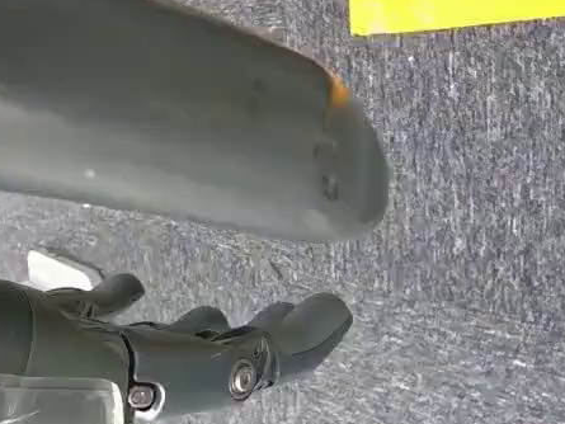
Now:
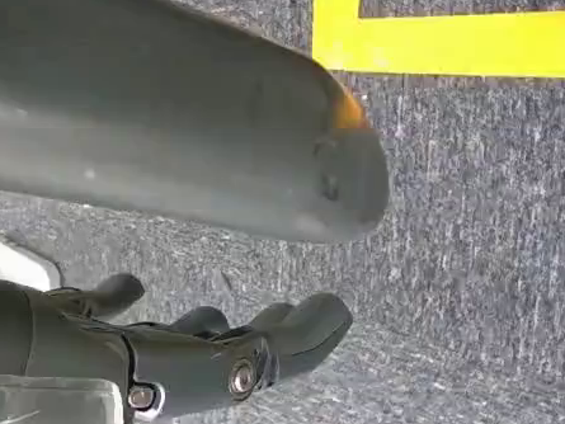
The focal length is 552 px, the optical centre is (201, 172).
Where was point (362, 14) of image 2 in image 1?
out of view
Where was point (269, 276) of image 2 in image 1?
[322, 261]
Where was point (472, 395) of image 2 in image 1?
[559, 370]
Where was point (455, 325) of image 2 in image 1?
[532, 295]
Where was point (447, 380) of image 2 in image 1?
[528, 356]
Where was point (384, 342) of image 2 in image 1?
[452, 320]
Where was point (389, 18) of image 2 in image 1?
out of view
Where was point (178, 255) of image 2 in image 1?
[223, 249]
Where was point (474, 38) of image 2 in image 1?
out of view
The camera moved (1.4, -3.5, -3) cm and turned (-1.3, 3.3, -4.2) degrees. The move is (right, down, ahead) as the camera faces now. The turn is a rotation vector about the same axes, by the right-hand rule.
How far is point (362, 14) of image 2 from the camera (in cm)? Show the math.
Match in image 1: out of view, so can't triangulate
Depth by eye ~ 62.9 cm
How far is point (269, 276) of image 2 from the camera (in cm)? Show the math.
Match in image 1: (322, 261)
Lens distortion: small
Corrected for the turn = (322, 261) rotated by (1.3, -3.3, 4.2) degrees = (282, 255)
Shift in y = 255 - 276 = -21 px
Pixels from centre = 255 - 172 = 83 px
Depth = (focal length * move down - pixels from centre * move ahead) / shift = (552 * (-3.5) - 83 * (-3)) / (-21) = (-1932 - (-249)) / (-21) = -1683 / (-21) = 80.1 cm
